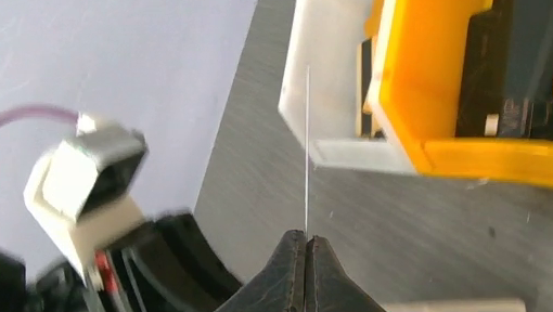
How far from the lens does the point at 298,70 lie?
397 mm

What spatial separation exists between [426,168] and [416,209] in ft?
0.185

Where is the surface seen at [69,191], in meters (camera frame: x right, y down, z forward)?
(-0.099, 0.017, 0.234)

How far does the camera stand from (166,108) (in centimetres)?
70.7

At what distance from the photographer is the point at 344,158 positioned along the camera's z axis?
0.382 meters

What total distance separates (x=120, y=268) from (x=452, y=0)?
26.4 centimetres

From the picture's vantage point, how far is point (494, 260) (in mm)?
291

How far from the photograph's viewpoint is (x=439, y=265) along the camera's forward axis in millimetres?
325

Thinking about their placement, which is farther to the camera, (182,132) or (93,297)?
(182,132)

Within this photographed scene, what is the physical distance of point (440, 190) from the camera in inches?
13.31

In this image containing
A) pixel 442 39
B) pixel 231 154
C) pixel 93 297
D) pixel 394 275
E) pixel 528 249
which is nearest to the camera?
pixel 93 297

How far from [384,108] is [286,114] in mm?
116

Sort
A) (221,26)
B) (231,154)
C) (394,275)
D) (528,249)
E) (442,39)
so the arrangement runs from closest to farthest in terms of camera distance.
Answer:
(528,249) < (442,39) < (394,275) < (231,154) < (221,26)

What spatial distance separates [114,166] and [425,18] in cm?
20.9

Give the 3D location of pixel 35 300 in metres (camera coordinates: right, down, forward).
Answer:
(-0.140, 0.085, 0.278)

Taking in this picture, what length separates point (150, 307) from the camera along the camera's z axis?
0.240m

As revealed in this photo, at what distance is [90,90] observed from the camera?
65.6 cm

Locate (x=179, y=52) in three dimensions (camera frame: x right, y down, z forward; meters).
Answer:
(-0.136, -0.145, 0.690)

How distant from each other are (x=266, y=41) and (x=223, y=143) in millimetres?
150

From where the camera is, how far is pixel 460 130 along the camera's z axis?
12.37 inches

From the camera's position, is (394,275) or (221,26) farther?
(221,26)

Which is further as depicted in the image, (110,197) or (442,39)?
(442,39)

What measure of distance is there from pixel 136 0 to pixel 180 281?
50.0cm
